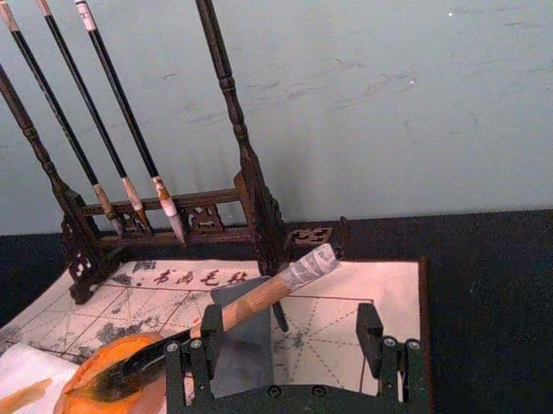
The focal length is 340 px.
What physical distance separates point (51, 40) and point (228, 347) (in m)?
0.465

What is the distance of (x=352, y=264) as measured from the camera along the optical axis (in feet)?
1.152

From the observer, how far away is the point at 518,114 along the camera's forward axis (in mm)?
322

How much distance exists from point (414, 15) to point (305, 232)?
0.837 ft

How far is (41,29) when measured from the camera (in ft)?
1.440

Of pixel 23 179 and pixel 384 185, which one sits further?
pixel 23 179

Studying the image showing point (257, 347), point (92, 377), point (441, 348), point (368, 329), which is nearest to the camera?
point (368, 329)

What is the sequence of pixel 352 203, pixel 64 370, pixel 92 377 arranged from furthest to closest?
pixel 352 203 → pixel 64 370 → pixel 92 377

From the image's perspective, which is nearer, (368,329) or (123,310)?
(368,329)

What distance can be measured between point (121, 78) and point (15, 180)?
357 millimetres

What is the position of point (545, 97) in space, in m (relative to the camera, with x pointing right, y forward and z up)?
(0.249, 0.309, 0.101)

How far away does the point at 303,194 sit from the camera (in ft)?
1.461

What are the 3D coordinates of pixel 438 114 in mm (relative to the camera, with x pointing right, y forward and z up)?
(167, 345, 95)

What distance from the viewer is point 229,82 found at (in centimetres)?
28.1

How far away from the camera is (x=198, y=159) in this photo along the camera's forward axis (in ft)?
1.546

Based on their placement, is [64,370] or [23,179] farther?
[23,179]

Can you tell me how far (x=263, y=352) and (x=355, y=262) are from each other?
0.175 m

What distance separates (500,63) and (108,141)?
379 mm

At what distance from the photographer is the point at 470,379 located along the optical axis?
0.738ft

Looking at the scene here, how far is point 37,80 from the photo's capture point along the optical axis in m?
0.316

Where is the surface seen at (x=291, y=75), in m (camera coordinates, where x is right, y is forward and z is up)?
(0.019, 0.373, 0.145)

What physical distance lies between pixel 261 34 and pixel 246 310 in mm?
292

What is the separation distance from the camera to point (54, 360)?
0.334 meters
